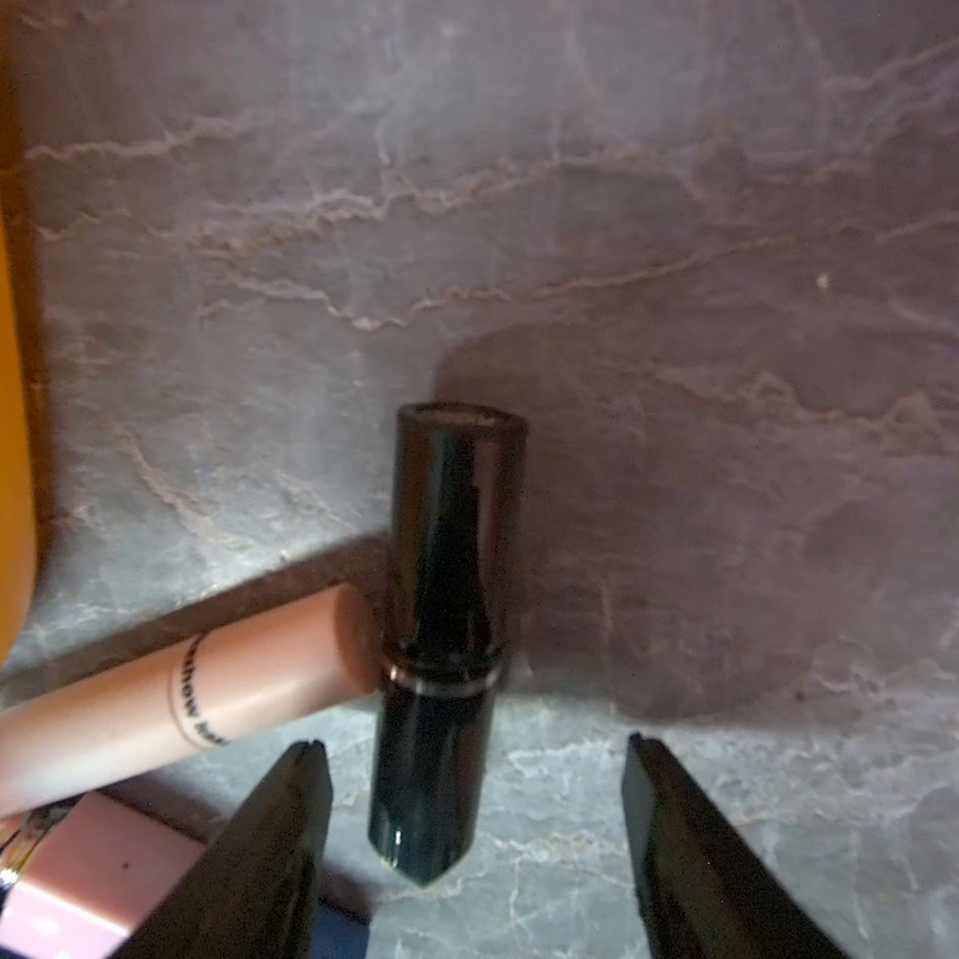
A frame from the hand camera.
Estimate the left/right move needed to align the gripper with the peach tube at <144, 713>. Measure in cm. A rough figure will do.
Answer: Left 6 cm
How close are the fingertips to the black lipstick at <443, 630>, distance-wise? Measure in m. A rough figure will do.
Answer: 0.03 m
